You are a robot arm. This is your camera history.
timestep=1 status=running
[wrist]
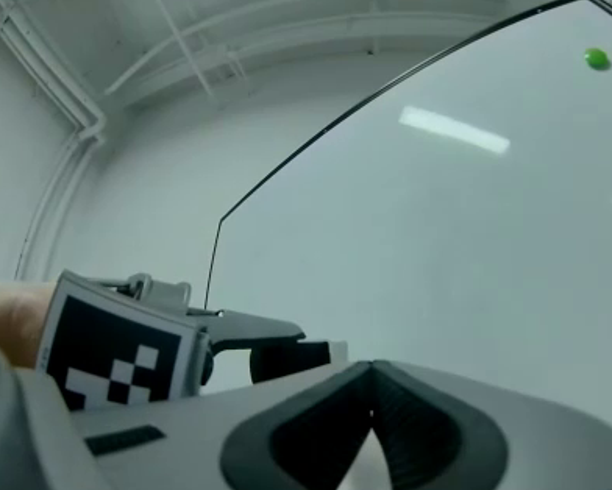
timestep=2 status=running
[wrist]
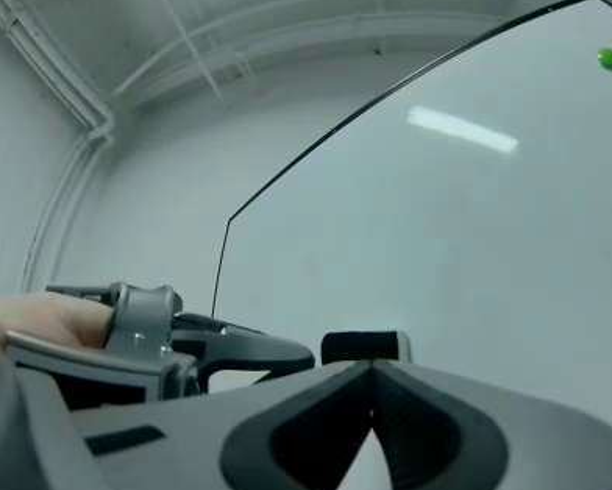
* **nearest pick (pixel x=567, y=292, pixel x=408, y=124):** pixel x=567, y=292
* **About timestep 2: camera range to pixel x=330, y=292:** 0.35 m
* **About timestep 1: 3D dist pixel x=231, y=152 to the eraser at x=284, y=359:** 1.67 m
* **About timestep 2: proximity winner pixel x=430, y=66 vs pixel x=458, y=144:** pixel x=458, y=144
